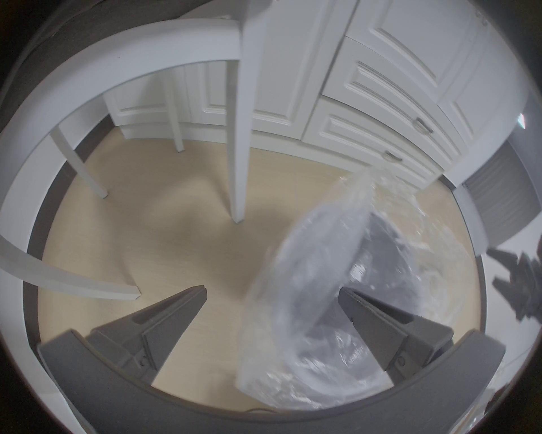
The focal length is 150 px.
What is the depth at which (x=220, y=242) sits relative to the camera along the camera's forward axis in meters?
0.36

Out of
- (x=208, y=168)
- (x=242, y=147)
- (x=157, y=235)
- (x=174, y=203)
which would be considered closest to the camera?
(x=242, y=147)

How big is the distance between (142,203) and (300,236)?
18.55 inches

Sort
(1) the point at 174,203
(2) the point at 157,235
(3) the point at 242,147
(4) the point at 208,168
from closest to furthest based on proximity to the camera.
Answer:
(3) the point at 242,147 → (2) the point at 157,235 → (1) the point at 174,203 → (4) the point at 208,168

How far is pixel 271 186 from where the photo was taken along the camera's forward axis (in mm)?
473

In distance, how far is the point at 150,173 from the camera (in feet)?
1.33

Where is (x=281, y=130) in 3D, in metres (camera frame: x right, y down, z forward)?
(0.038, -0.304, 0.461)

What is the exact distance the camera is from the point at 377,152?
0.48 metres

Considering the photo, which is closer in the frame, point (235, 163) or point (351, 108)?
point (235, 163)

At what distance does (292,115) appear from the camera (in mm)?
409

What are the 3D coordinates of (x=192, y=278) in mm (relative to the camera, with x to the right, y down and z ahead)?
(-185, 142, 305)

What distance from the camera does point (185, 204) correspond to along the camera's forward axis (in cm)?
38.4

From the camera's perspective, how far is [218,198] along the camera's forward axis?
1.356 ft

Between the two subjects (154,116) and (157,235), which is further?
(154,116)

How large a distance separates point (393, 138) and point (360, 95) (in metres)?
0.23

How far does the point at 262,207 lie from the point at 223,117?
33.6cm

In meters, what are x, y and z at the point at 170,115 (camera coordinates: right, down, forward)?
(-0.309, -0.315, 0.340)

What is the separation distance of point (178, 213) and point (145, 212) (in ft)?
0.36

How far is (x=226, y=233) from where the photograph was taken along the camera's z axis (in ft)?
1.22

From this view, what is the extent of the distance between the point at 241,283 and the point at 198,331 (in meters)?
0.15

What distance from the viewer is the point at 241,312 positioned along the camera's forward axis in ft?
0.96

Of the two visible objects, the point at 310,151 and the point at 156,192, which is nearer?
the point at 156,192

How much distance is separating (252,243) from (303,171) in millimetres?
341
